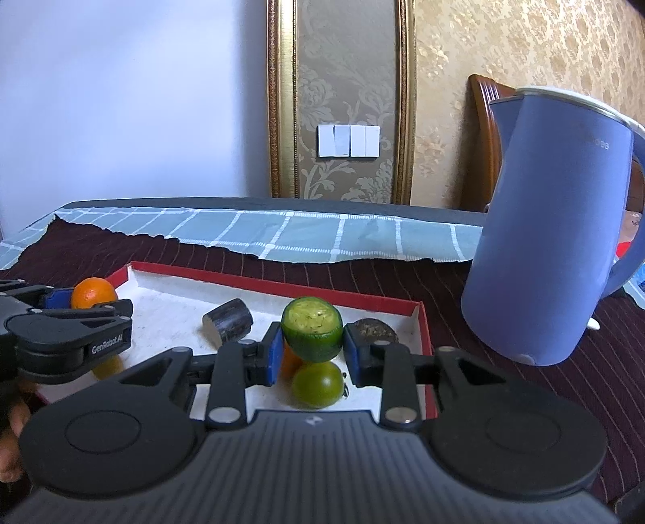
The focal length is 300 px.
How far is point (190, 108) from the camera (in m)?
0.76
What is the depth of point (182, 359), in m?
0.08
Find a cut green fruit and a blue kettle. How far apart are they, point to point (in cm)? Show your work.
Cut green fruit: pixel (312, 324), depth: about 13.3 cm
Blue kettle: pixel (543, 268), depth: about 18.6 cm
Offset across the image: about 18.1 cm
Depth offset = 18.6 - 13.3 = 5.3 cm
Distance = sqrt(offset across the image^2 + depth offset^2) = sqrt(18.1^2 + 5.3^2) = 18.9 cm
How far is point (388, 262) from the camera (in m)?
0.35
